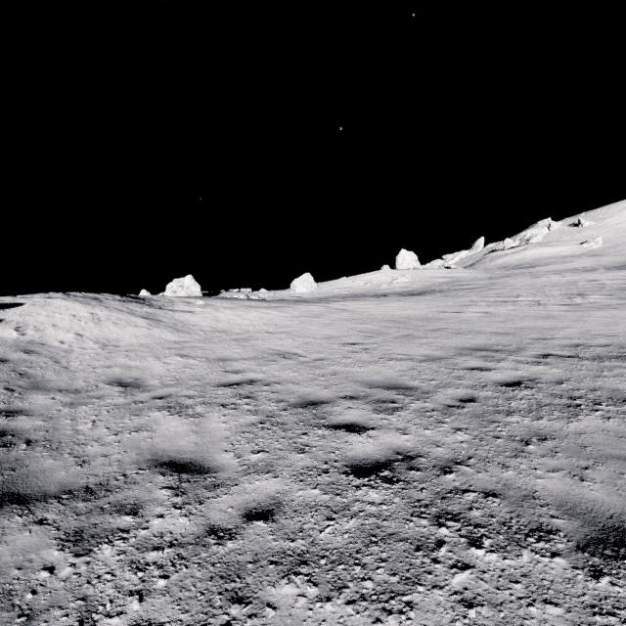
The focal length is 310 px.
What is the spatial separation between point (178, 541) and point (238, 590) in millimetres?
794

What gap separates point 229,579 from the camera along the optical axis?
2.43 metres

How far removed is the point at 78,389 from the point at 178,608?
246 inches

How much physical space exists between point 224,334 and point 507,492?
11.1 metres

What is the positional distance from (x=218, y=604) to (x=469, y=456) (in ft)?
10.2

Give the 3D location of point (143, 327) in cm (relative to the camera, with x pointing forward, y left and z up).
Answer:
(1230, 667, -56)

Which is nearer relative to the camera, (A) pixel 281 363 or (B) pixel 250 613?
(B) pixel 250 613

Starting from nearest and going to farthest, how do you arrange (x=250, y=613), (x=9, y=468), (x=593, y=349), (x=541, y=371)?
(x=250, y=613) < (x=9, y=468) < (x=541, y=371) < (x=593, y=349)

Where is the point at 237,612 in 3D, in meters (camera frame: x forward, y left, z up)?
(2.18, 0.53, -2.09)

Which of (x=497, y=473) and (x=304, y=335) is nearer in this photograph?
(x=497, y=473)

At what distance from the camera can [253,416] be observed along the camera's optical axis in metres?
5.32

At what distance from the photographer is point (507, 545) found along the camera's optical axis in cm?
255

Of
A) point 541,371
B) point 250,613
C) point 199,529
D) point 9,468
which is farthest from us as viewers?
point 541,371

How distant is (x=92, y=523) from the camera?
10.0 ft

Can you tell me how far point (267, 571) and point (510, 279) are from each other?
119ft

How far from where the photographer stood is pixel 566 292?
792 inches

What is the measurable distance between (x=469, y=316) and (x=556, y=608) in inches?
552

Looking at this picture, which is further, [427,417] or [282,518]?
[427,417]

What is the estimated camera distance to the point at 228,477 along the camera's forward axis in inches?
145

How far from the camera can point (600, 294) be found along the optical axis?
18.5 m

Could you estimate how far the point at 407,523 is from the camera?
287 cm

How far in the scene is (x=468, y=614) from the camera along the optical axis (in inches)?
80.6

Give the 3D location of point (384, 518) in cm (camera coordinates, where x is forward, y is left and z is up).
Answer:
(296, -68, -194)
